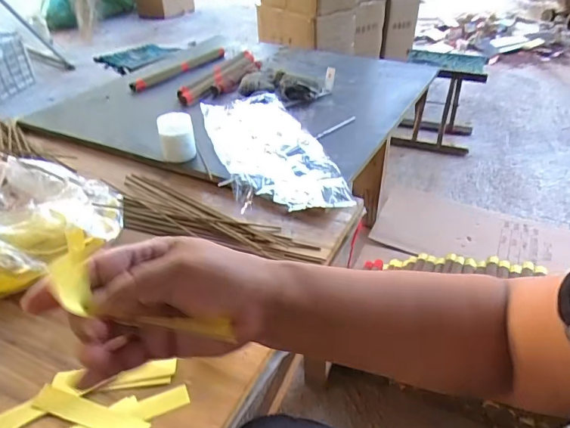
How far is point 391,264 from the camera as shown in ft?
3.42

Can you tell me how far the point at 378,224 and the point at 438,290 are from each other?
2.984 ft

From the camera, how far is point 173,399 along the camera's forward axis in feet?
1.28

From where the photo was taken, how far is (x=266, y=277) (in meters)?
0.26

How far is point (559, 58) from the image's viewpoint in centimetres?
236.3

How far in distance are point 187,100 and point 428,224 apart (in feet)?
2.41

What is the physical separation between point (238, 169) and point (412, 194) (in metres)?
0.83

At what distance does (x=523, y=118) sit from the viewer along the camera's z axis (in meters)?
1.79

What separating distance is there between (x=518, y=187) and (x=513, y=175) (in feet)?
0.27

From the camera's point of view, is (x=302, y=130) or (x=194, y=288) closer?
(x=194, y=288)

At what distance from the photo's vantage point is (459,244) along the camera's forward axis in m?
1.18

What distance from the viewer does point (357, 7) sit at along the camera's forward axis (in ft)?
6.40

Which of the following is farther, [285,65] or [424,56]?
[424,56]

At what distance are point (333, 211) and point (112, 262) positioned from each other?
1.307 feet

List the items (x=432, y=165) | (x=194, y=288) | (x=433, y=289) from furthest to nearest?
(x=432, y=165) → (x=433, y=289) → (x=194, y=288)

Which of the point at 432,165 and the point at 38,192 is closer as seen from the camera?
the point at 38,192

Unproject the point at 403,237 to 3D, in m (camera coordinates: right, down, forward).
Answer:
(0.328, 0.064, 1.186)

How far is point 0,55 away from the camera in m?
2.21

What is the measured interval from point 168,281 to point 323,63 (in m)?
1.03

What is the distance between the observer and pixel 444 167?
149.8 cm

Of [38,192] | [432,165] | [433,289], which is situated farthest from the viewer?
[432,165]

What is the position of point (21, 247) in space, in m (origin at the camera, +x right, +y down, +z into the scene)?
(-0.298, 0.038, 0.484)

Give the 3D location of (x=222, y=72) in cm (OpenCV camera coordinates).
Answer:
(-15.2, -34.5, 104.5)
